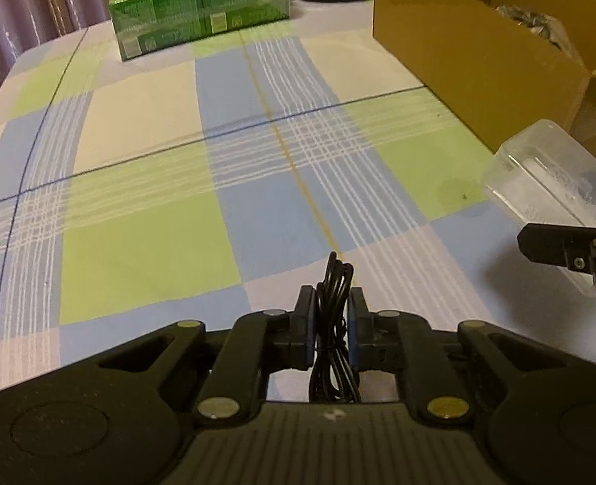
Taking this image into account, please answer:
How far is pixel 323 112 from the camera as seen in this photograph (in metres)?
0.38

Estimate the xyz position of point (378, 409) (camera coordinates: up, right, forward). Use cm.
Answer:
(-2.9, 1.3, 6.3)

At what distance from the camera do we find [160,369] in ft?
0.25

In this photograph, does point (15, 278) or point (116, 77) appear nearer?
point (15, 278)

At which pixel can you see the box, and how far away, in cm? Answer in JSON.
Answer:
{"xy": [557, 181], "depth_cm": 15.2}

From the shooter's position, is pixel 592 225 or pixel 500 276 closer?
pixel 592 225

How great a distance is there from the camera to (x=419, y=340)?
0.286ft

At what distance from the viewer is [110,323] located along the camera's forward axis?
25.3 centimetres

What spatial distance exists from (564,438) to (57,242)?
35.9 centimetres

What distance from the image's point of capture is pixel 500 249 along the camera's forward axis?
0.27 m

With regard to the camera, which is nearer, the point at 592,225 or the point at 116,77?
the point at 592,225

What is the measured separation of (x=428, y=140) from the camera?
346mm

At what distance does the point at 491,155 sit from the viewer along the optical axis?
0.33m

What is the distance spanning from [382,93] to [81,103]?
375 millimetres

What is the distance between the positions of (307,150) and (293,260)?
11.9 cm

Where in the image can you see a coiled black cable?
[334, 323]

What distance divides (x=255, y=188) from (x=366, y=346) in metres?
0.24

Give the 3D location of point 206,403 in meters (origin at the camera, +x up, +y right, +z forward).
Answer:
(-0.029, -0.017, 0.066)

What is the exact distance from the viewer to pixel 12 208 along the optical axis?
1.080ft
